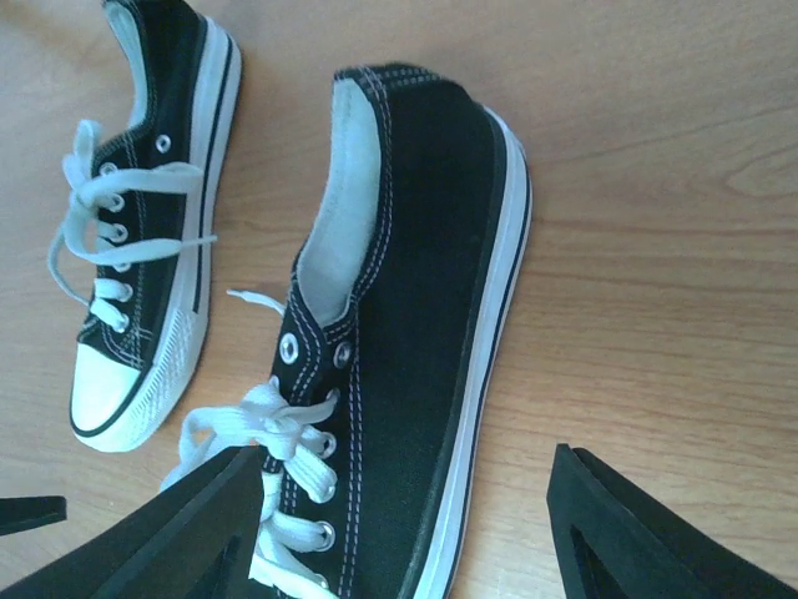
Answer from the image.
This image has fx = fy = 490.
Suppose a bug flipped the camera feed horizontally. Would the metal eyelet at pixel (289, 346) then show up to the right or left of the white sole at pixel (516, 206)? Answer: Right
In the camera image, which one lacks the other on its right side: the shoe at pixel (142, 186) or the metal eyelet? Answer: The metal eyelet
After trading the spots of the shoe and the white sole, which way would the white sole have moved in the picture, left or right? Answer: Left
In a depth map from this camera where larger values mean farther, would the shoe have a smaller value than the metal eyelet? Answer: No
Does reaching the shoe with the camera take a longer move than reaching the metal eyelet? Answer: Yes
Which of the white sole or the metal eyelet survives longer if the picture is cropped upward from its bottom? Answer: The white sole
